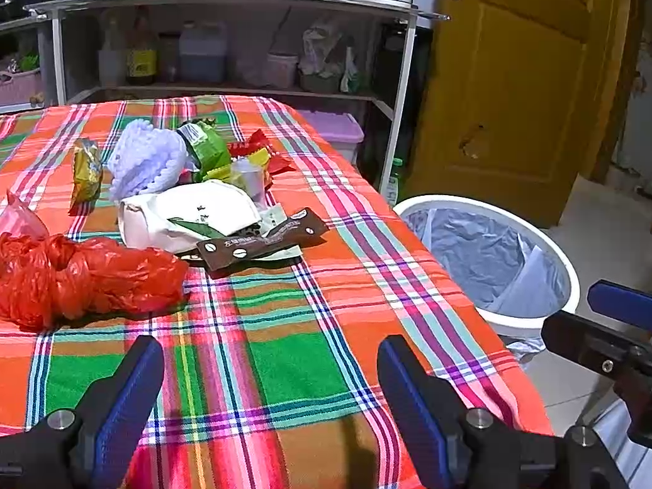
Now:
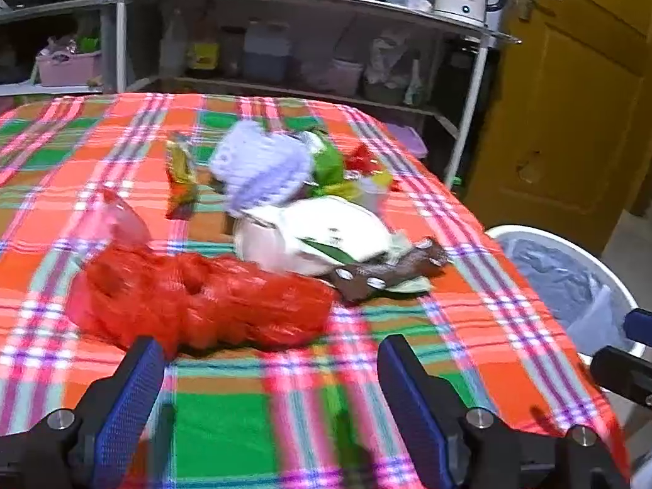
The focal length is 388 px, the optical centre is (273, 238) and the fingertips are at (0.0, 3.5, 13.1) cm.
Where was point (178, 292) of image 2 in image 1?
[46, 269]
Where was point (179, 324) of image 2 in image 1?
[49, 296]
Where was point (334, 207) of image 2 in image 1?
[206, 189]
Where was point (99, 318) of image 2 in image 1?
out of view
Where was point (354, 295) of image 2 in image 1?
[218, 265]
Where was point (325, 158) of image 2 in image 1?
[207, 145]
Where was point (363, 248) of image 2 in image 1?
[231, 223]
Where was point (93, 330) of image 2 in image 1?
out of view
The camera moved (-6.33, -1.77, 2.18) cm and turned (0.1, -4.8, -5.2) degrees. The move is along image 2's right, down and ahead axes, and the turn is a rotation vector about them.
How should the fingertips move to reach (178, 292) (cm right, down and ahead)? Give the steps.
Same point in image 1: (46, 269)
Lens distortion: too large to triangulate
Depth by eye ≈ 16.6 cm
Right of the camera ≈ -4.2 cm
Down from the camera ≈ 2.4 cm
Offset = (right, down, depth) - fingertips = (-4.2, 2.4, 16.6) - (0.0, 3.5, 13.1) = (-4.2, -1.1, 3.5) cm
Between the fingers? no
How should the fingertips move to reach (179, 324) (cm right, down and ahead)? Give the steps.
Same point in image 1: (49, 296)
Lens distortion: too large to triangulate
Depth by eye ≈ 16.6 cm
Right of the camera ≈ -4.2 cm
Down from the camera ≈ 3.8 cm
Offset = (right, down, depth) - fingertips = (-4.2, 3.8, 16.6) - (0.0, 3.5, 13.1) = (-4.2, 0.3, 3.5) cm
Between the fingers? no
